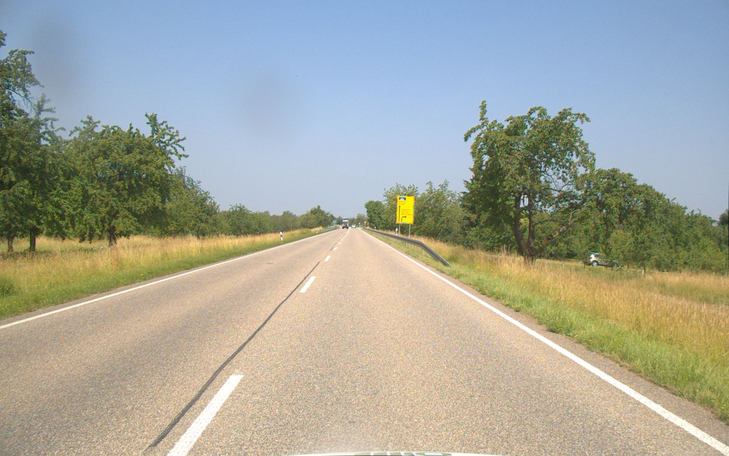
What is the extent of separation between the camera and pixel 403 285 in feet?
51.2

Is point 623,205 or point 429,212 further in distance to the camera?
point 429,212

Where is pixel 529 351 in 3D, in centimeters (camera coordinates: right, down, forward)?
(196, 149, 755)

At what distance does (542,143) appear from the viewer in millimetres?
25060

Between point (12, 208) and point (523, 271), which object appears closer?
point (523, 271)

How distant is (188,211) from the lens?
249ft

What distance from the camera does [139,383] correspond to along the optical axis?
5835 millimetres

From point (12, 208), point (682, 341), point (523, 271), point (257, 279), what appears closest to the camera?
point (682, 341)

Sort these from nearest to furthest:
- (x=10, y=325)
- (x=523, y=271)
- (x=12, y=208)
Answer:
(x=10, y=325)
(x=523, y=271)
(x=12, y=208)

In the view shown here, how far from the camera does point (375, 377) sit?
20.3ft

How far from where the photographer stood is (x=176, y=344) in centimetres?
771

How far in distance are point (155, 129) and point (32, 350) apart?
51159 millimetres

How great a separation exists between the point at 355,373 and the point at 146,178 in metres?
50.1

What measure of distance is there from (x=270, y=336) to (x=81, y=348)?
230 cm

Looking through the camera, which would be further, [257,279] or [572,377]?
[257,279]

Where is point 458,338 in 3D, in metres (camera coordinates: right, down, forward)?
(1.22, 1.49, 8.48)

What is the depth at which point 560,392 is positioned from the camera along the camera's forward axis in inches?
229

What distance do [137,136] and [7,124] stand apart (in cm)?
2274

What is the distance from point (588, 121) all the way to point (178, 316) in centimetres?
1909

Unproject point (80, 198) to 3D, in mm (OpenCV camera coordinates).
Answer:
(-19584, -1687, 41404)

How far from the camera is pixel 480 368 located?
21.8 ft

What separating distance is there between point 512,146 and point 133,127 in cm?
3856

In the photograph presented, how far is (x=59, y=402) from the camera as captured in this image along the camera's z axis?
5181 mm
